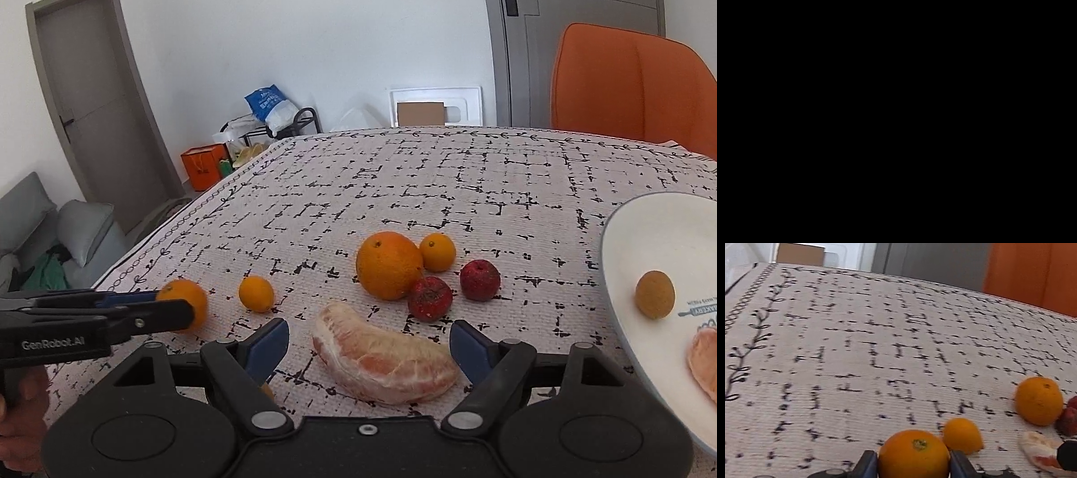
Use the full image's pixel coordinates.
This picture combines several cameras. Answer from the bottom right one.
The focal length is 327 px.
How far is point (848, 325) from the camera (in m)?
0.320
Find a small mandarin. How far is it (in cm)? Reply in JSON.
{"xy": [962, 436], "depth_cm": 20.8}
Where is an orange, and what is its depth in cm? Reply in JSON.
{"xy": [914, 464], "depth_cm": 14.5}
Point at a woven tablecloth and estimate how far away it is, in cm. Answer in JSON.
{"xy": [839, 360], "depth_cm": 26.3}
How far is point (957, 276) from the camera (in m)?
1.730
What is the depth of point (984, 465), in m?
0.212
